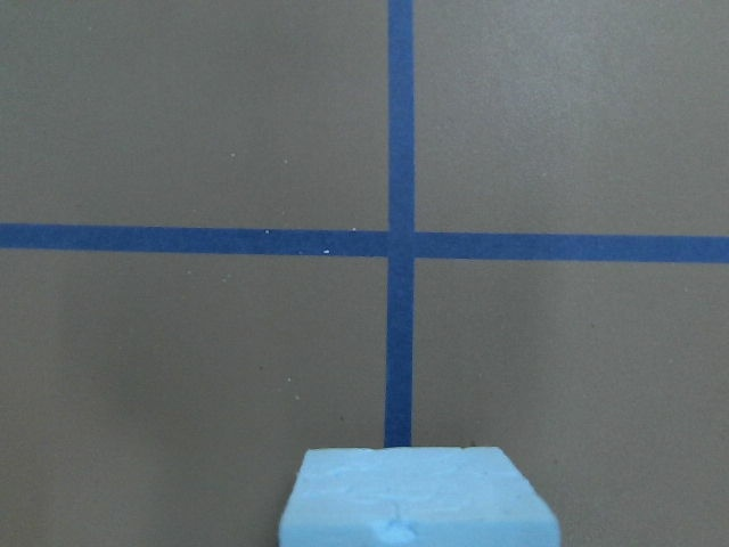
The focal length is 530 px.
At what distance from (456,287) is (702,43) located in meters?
0.135

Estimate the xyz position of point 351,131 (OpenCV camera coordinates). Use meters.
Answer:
(-0.005, -0.055, 0.205)

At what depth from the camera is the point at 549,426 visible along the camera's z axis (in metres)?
0.192

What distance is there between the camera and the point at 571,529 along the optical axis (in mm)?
189

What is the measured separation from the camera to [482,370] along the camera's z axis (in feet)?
0.640

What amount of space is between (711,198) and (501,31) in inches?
4.03

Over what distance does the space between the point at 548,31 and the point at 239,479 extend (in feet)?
0.683

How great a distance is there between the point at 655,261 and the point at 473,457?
10.4 centimetres

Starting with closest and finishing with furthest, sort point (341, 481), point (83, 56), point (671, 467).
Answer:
point (341, 481) → point (671, 467) → point (83, 56)

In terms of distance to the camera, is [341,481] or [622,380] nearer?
[341,481]

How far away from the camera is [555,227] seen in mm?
199

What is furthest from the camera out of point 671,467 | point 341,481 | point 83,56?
point 83,56

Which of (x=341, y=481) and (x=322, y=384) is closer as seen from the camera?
(x=341, y=481)

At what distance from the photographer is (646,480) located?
189 mm

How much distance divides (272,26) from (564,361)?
0.565ft

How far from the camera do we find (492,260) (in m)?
0.199

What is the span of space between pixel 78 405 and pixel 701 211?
0.247 m

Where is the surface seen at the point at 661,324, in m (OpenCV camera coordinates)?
(0.110, 0.019, 0.194)

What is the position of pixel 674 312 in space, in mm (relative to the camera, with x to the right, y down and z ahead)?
(115, 15, 194)

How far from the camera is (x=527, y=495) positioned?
0.432ft

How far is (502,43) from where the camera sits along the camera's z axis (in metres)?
0.206

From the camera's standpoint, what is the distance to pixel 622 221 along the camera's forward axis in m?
0.198

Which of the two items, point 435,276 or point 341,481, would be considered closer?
point 341,481
